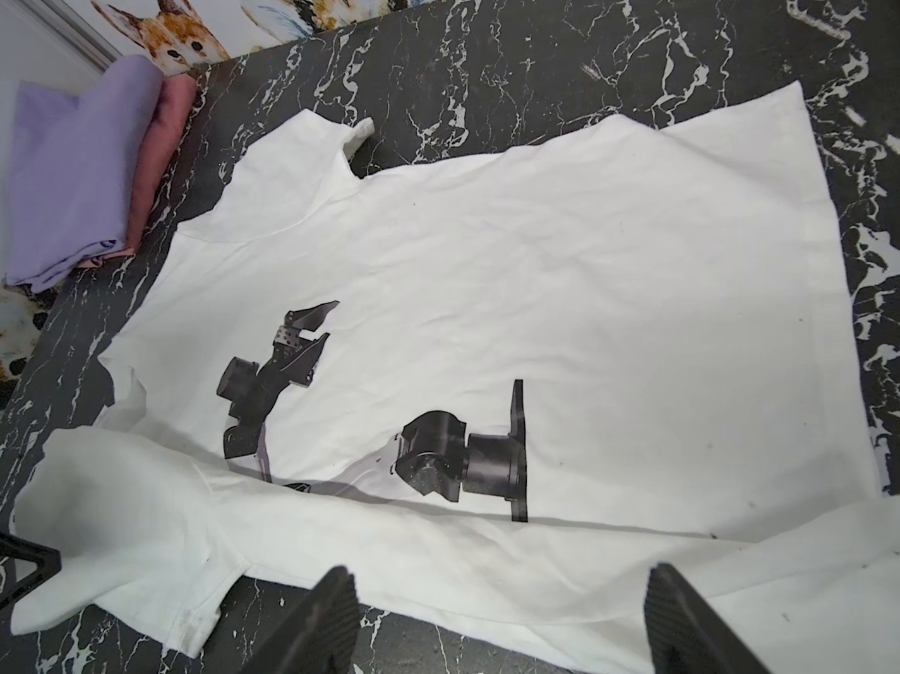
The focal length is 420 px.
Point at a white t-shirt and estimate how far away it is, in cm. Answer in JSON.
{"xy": [619, 266], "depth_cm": 31.8}
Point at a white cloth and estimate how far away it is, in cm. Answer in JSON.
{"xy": [156, 523], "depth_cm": 32.7}
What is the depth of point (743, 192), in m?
0.30
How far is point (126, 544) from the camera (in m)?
0.33
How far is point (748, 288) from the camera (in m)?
0.28
